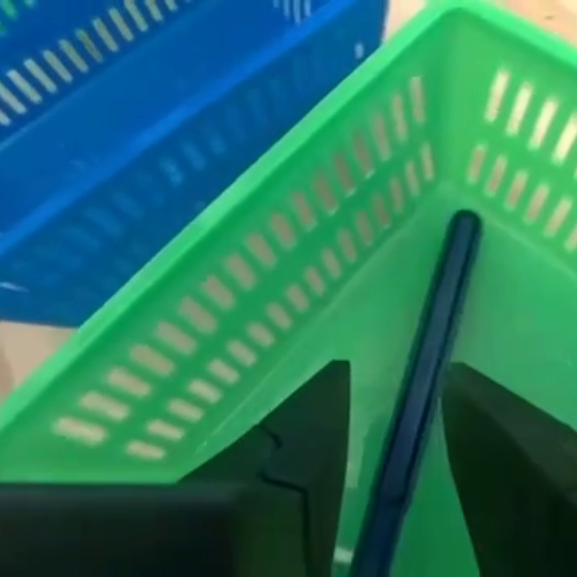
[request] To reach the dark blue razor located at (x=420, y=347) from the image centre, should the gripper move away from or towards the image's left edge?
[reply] away from
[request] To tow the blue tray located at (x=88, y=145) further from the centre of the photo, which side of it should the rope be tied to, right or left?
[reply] left
